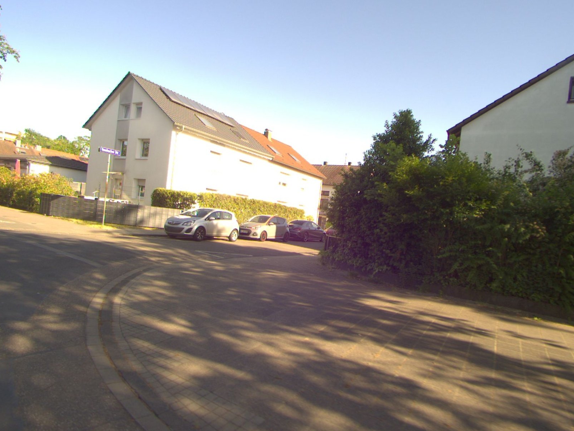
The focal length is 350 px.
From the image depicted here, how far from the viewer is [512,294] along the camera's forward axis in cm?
722

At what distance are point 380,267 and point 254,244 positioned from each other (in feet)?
32.6

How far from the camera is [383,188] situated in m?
8.71

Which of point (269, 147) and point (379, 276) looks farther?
point (269, 147)

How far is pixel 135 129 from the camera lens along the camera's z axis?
85.6 feet

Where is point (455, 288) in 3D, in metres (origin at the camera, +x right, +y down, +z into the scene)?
(3.74, 1.57, 7.76)

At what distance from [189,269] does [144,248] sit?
3.24 metres

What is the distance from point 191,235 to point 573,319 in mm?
12564

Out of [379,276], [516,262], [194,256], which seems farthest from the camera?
[194,256]

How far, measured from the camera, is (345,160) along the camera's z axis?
180 ft

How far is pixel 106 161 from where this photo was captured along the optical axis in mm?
27838

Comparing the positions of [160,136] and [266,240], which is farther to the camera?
[160,136]

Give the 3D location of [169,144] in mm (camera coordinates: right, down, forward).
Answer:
(-7848, -4570, 24002)

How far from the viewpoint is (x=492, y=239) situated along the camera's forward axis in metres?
7.36

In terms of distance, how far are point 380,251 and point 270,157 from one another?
78.6 feet

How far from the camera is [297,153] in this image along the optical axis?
43876 mm

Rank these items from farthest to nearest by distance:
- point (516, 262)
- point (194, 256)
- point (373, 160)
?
1. point (194, 256)
2. point (373, 160)
3. point (516, 262)

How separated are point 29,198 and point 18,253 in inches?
538

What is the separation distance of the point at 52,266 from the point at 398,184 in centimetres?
753

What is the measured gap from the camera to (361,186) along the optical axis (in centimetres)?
991

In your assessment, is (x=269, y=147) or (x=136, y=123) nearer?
(x=136, y=123)

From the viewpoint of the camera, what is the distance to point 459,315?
6279 millimetres

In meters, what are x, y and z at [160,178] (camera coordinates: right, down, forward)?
(-8.59, -2.41, 24.33)
